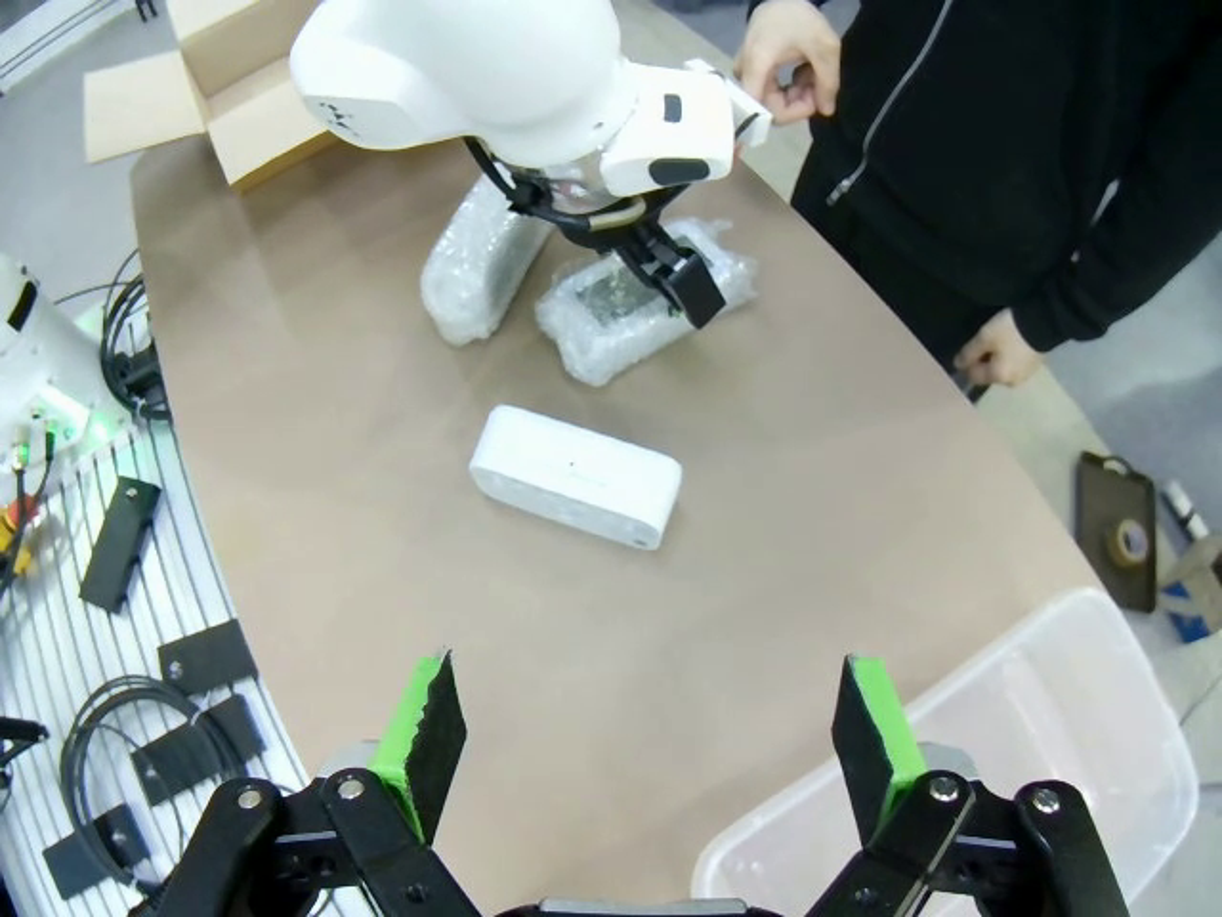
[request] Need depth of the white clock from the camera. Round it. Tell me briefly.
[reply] 43 centimetres from the camera.
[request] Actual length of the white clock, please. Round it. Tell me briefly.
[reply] Approximately 13 centimetres.
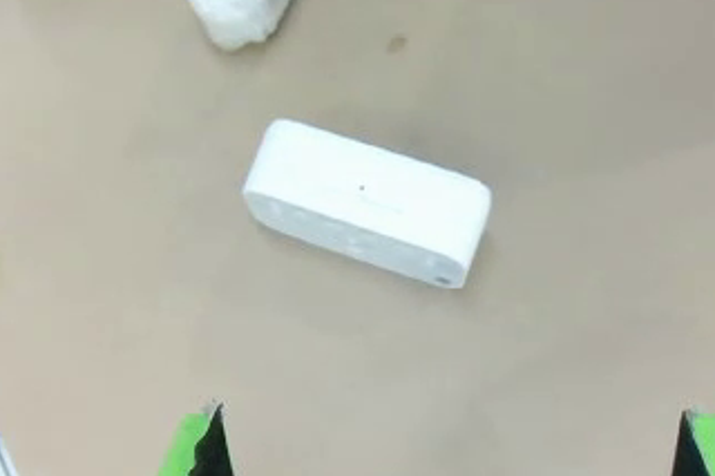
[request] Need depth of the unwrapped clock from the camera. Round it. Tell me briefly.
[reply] 44 centimetres from the camera.
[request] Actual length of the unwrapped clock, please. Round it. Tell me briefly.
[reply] Approximately 13 centimetres.
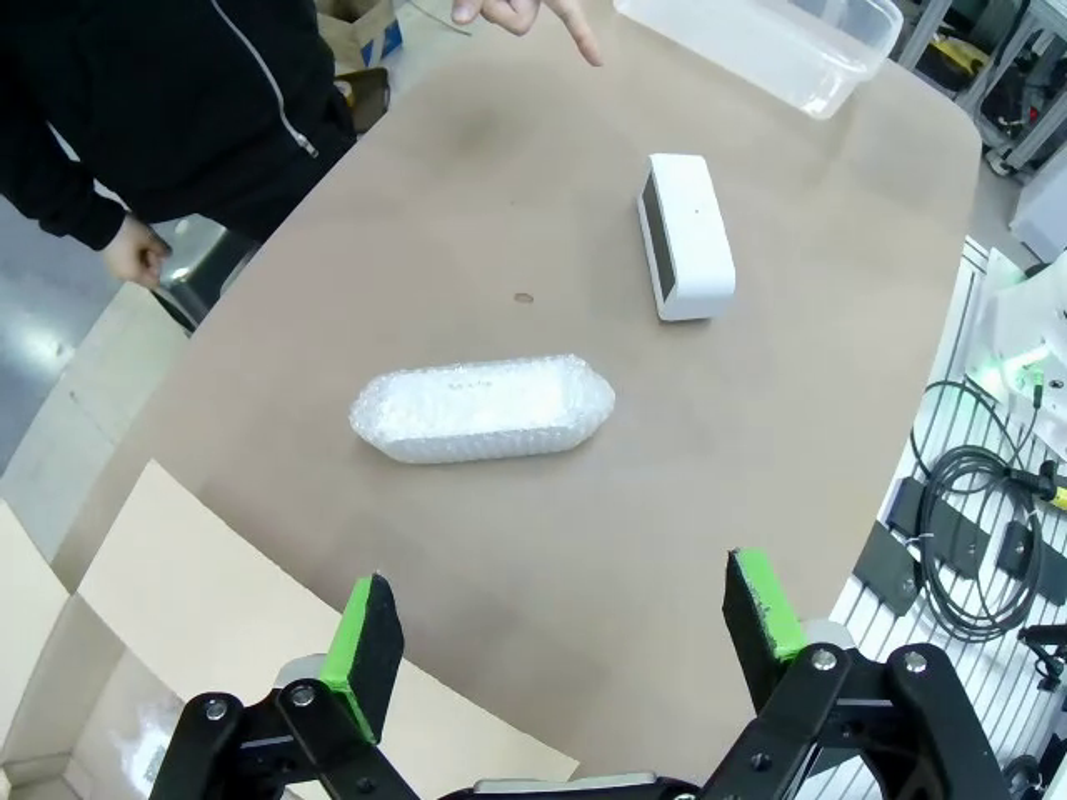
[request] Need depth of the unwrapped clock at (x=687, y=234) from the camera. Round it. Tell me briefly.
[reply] 44 centimetres from the camera.
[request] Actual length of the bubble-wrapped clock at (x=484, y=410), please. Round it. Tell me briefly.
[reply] Approximately 18 centimetres.
